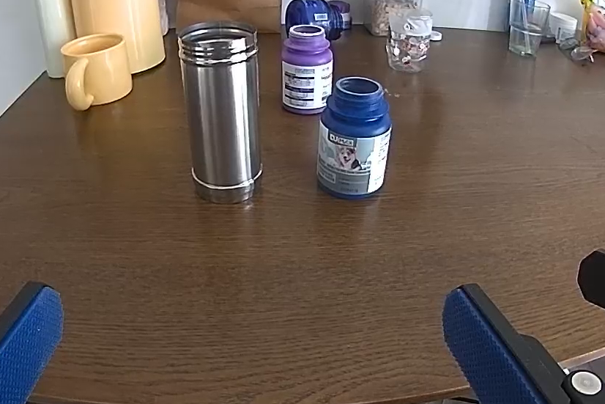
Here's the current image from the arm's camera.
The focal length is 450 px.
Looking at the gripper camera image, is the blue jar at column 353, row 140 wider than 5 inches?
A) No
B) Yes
A)
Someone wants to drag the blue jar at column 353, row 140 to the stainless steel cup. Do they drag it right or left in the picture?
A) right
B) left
B)
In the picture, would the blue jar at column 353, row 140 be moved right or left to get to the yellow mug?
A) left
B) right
A)
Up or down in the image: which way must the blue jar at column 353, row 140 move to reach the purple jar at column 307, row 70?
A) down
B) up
B)
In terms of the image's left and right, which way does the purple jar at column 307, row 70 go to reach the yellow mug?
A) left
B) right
A)
